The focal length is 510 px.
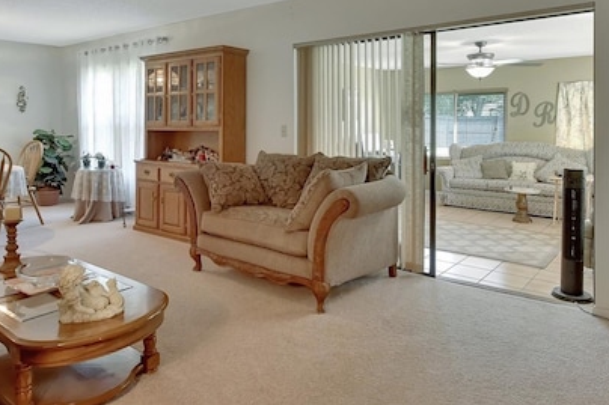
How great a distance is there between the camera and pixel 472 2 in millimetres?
3682

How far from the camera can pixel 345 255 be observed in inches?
135

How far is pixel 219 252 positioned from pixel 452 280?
6.00 feet

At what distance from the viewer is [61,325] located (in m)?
2.08

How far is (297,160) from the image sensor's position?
4.17 m

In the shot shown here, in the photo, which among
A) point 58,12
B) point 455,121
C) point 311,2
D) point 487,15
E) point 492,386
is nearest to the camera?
point 492,386

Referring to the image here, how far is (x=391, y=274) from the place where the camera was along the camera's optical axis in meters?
4.04

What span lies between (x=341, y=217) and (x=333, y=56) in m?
1.95

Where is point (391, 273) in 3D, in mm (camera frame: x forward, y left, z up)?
(4035, -685, -559)

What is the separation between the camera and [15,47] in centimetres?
737

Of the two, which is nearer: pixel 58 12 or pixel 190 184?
pixel 190 184

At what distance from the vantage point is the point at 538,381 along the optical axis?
7.76 feet

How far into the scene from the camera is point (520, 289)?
381 cm

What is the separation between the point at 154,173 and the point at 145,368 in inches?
137

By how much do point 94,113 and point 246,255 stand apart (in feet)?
15.2

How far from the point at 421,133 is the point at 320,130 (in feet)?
3.44

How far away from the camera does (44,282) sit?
8.20 ft

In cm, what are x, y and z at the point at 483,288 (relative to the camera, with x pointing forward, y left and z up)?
(381, -133, -64)

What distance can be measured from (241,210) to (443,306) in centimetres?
163

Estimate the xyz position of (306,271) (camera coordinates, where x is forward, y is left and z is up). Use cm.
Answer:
(333, -2, -45)

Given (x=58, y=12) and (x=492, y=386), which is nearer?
(x=492, y=386)

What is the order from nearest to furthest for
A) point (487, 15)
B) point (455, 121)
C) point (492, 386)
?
point (492, 386) < point (487, 15) < point (455, 121)

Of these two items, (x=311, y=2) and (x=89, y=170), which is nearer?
(x=311, y=2)
